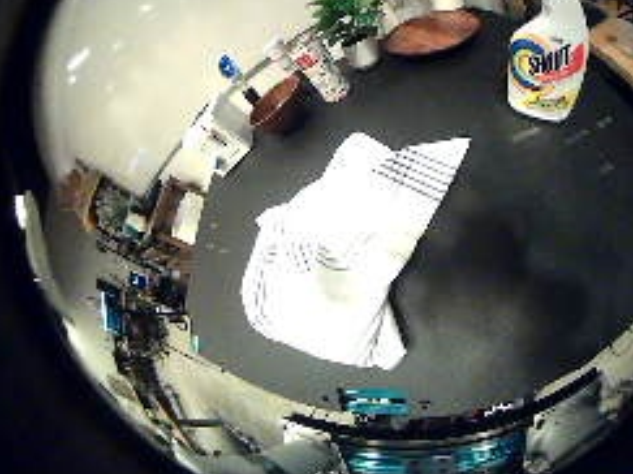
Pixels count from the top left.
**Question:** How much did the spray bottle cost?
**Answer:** The photo can't tell us what the spray bottle cost.

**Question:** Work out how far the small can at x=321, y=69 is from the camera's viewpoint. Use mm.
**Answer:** The small can at x=321, y=69 sits about 326 mm away.

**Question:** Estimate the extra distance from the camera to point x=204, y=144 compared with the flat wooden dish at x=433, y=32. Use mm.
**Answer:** Close to 309 mm.

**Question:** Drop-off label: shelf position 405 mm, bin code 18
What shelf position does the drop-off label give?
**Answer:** 405 mm

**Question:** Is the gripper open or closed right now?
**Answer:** I can't tell for certain, because the gripper's fingers aren't clearly visible.

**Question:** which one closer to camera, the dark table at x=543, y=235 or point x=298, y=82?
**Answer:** Closer: the dark table at x=543, y=235

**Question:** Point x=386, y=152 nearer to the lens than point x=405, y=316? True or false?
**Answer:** False.

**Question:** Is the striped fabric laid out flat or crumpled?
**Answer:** It is loosely crumpled, with some folds in it.

